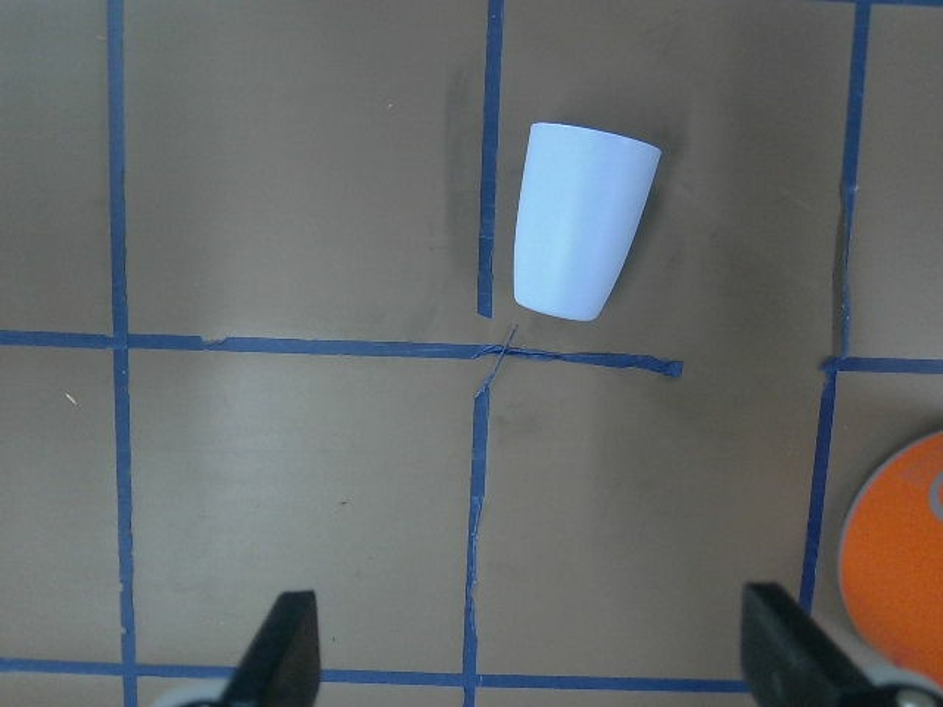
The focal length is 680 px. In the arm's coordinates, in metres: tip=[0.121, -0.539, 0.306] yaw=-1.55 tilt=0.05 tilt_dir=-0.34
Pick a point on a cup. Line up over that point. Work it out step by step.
Cup: pixel (587, 177)
Spot straight below the gripper: (489, 413)
Offset right in the image ≈ 0.056 m
Offset up in the image ≈ 0.144 m
Image right, in the arm's axes = (cos(yaw), sin(yaw)) = (cos(-1.55), sin(-1.55)) = (0.021, -1.000)
Image up, in the arm's axes = (-sin(yaw), cos(yaw)) = (1.000, 0.021)
Move = offset right * image right + offset up * image up = 0.056 * (0.021, -1.000) + 0.144 * (1.000, 0.021) = (0.145, -0.053) m
New position = tip + move = (0.121, -0.539) + (0.145, -0.053) = (0.266, -0.592) m
Distance to move = sqrt(0.145^2 + (-0.053)^2) = 0.154 m
Lined up already (within 0.02 m)? 0.154 >= 0.02, so no
